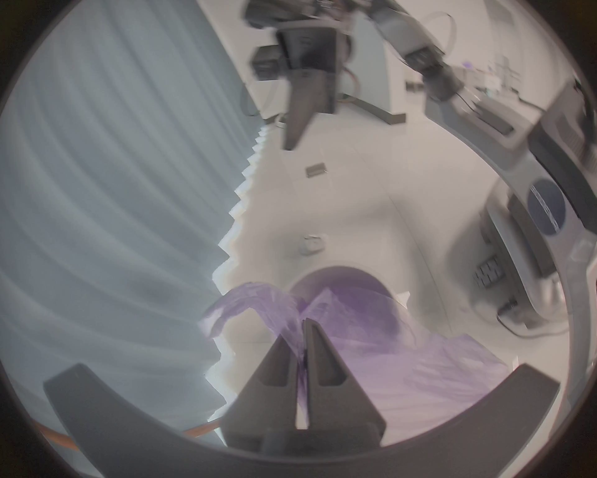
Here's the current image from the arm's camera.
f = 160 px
Nearer to camera: the point at column 231, row 116, or the point at column 402, row 230? point at column 402, row 230
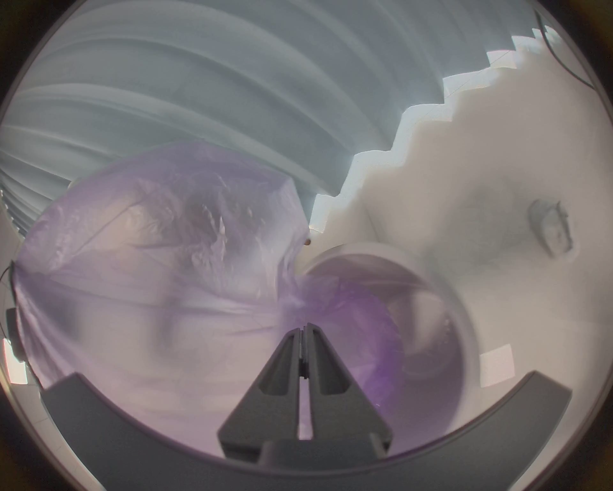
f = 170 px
Nearer to camera: the point at column 398, row 230, or the point at column 454, row 253? point at column 454, row 253
